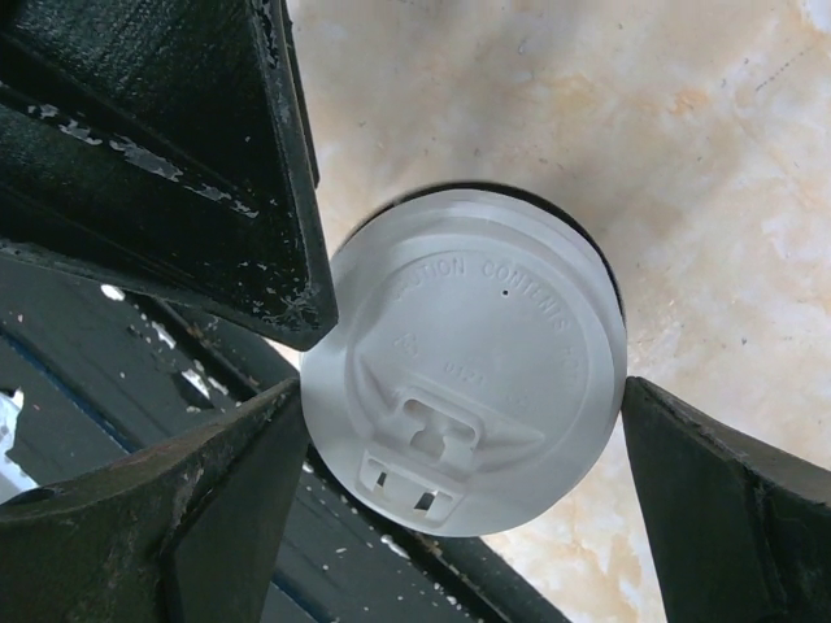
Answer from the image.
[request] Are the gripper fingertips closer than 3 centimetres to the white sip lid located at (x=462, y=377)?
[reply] yes
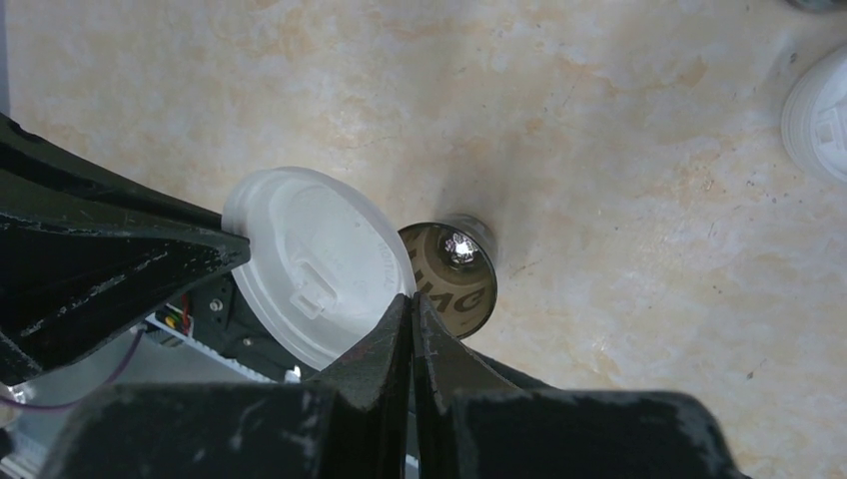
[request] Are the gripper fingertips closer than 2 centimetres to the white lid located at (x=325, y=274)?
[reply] no
